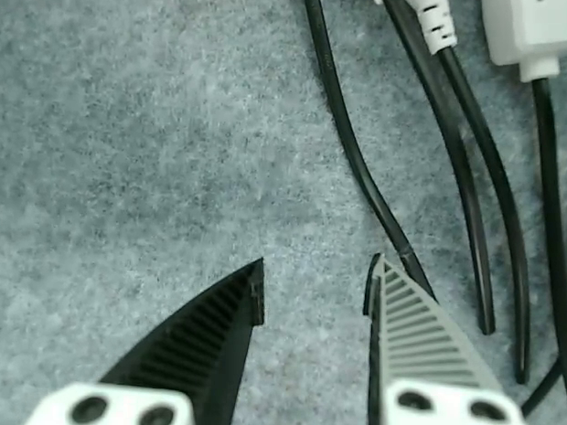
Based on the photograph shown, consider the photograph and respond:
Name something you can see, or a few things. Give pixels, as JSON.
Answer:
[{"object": "black cord", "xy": [358, 168]}]

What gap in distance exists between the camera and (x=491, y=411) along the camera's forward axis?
0.071 m

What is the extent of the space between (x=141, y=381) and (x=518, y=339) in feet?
0.452

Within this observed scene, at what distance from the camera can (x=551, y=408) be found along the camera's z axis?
15.9 centimetres

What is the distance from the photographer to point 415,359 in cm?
8.4

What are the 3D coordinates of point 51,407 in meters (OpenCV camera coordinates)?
(-0.039, 0.033, 0.070)

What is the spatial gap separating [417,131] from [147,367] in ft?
0.391

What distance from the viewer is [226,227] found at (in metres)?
0.152

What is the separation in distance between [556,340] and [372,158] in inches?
3.80

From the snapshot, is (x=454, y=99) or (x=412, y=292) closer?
(x=412, y=292)

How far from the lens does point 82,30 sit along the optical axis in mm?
147

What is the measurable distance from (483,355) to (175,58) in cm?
15.8

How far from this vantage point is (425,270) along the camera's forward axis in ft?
0.507

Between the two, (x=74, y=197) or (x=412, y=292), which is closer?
(x=412, y=292)

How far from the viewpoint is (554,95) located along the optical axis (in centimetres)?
15.2

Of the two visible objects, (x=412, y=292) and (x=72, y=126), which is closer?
(x=412, y=292)

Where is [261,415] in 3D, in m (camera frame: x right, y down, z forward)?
(-0.008, 0.077, 0.157)

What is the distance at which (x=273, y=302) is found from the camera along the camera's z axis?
15.4 centimetres
